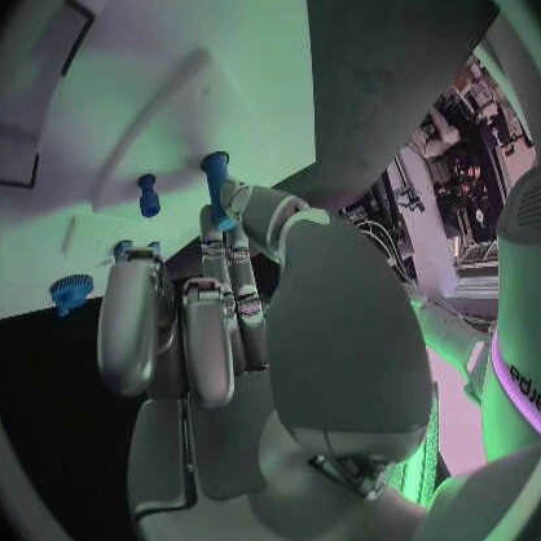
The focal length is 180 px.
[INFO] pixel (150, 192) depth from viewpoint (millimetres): 93
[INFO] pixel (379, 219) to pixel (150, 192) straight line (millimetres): 652
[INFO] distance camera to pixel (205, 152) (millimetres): 105
